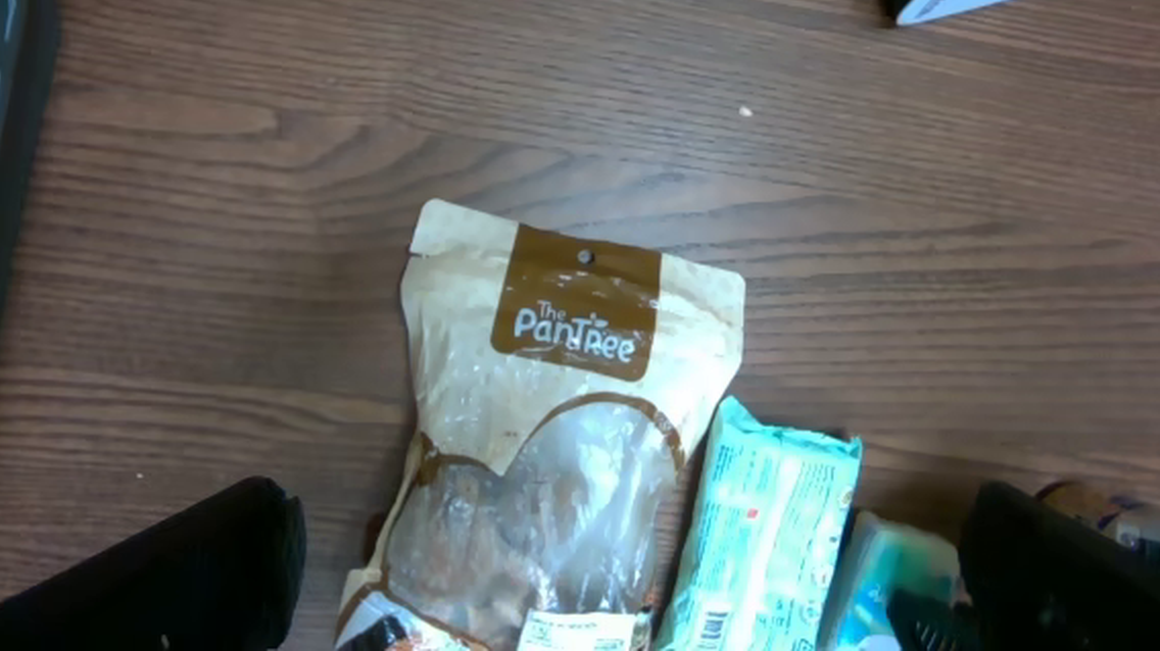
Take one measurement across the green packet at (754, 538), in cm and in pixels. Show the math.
Real size ~ 7.2 cm
Edges: (693, 523), (836, 560)
Size in pixels = sqrt((836 - 693)**2 + (560 - 523)**2) = 148 px
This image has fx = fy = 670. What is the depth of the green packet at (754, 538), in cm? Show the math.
Distance = focal length * real size / size in pixels = 670 * 7.2 / 148 = 32.6 cm
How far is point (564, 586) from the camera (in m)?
0.281
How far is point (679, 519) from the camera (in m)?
0.323
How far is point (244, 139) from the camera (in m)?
0.289
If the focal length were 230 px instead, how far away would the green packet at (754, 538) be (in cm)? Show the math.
Distance = focal length * real size / size in pixels = 230 * 7.2 / 148 = 11.2 cm
